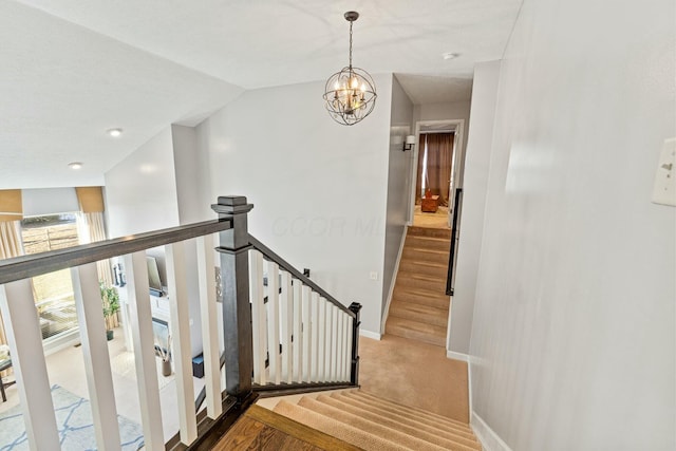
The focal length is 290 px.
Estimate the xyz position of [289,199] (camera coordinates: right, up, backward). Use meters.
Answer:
(-0.70, 0.39, -4.27)

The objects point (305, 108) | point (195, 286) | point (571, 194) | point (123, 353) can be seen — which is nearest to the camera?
point (571, 194)

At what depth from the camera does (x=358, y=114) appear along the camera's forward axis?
3586 mm

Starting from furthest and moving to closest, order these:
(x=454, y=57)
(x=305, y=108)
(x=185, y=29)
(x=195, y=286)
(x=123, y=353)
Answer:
(x=123, y=353)
(x=195, y=286)
(x=305, y=108)
(x=454, y=57)
(x=185, y=29)

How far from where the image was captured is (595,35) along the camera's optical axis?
0.93 m

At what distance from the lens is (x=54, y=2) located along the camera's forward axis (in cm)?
211

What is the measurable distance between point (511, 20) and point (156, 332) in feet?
24.5

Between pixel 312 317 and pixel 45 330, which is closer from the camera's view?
pixel 312 317

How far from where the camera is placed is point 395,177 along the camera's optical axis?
415cm

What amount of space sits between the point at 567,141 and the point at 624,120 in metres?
0.36

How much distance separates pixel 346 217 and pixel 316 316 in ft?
6.54

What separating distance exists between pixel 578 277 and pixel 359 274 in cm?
316

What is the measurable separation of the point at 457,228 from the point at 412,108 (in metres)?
2.44

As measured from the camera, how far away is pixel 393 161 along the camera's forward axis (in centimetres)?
392

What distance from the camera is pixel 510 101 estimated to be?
7.48ft

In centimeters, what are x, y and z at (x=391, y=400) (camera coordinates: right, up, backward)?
(57, -186, -310)

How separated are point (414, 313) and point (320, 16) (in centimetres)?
382

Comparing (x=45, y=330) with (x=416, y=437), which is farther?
(x=45, y=330)

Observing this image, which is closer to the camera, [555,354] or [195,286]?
[555,354]

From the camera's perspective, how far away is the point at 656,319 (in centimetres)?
61

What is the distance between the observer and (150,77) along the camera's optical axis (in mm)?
3369

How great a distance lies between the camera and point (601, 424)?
78 cm

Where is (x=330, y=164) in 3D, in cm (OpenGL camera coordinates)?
(-11, 82, -393)
